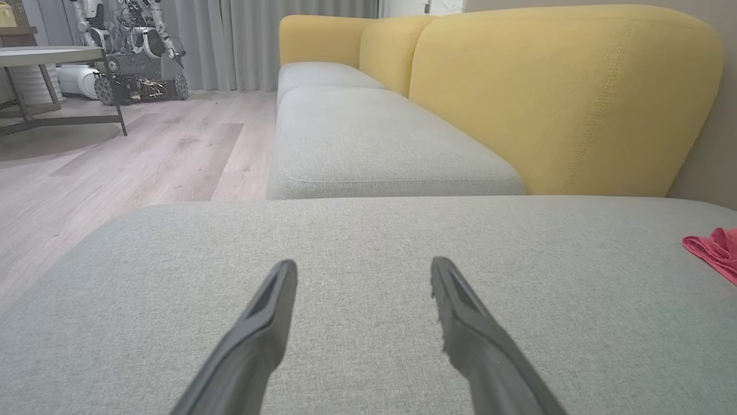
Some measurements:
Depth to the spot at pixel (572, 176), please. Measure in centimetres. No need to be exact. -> 73 centimetres
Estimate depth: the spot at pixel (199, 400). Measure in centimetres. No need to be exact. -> 6 centimetres
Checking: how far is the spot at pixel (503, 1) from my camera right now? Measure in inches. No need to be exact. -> 58 inches
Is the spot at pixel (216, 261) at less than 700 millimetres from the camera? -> yep
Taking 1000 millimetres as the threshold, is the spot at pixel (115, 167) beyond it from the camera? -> yep
